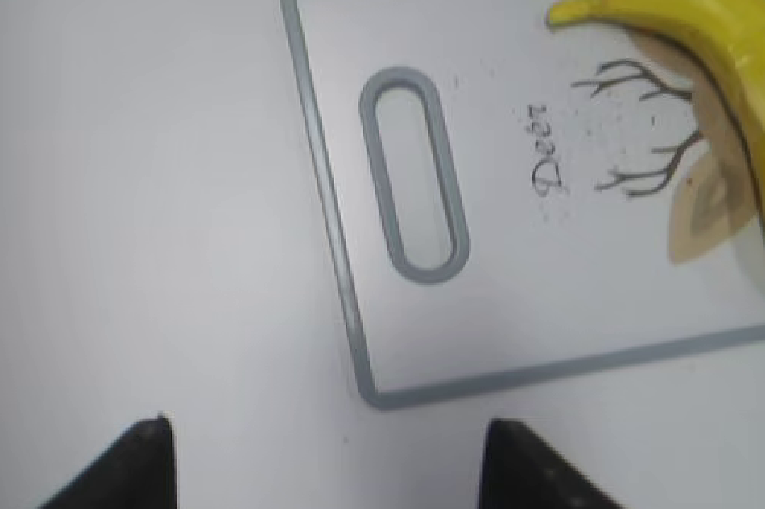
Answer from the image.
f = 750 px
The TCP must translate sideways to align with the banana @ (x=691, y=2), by 17 centimeters right.
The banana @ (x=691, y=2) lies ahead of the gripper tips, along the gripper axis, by 26 centimeters.
